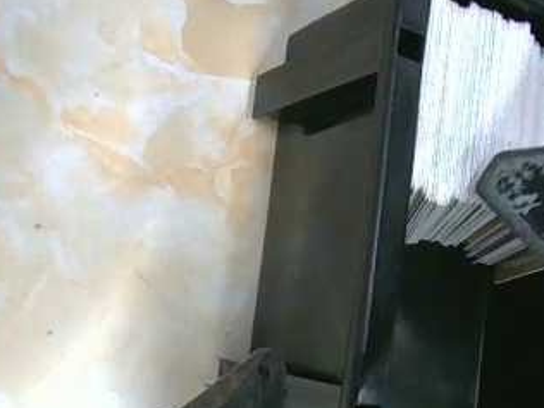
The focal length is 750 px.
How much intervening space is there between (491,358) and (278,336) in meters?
0.104

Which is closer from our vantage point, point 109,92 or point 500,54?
point 500,54

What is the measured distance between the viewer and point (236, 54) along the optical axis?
0.244 metres

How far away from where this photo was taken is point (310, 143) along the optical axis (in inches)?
8.73

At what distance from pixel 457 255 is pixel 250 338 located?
8.8cm

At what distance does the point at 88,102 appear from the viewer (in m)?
0.222

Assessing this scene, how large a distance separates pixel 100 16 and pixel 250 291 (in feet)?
0.297

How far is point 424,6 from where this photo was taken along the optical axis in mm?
181

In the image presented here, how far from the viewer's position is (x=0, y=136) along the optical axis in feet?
0.693

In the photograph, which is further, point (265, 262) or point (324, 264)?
point (265, 262)

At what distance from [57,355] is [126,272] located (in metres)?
0.029

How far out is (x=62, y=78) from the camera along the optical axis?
220 millimetres

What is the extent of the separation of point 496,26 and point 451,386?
14.0 cm

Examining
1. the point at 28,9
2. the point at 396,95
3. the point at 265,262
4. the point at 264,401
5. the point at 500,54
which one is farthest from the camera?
the point at 265,262

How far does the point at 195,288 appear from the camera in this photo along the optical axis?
0.232 m

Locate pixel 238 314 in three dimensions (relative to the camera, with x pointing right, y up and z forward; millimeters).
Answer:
(-10, -35, 237)

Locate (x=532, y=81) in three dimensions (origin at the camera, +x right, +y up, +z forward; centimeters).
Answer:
(7.3, 3.4, 20.2)

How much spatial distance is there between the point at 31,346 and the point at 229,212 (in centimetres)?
6.8

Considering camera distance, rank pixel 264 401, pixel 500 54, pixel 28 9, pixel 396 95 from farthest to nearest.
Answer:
pixel 28 9, pixel 500 54, pixel 396 95, pixel 264 401

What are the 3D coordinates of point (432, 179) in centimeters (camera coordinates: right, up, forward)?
(4.0, 0.6, 18.3)

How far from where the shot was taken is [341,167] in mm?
200

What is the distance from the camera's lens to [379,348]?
168mm

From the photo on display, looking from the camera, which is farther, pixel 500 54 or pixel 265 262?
pixel 265 262
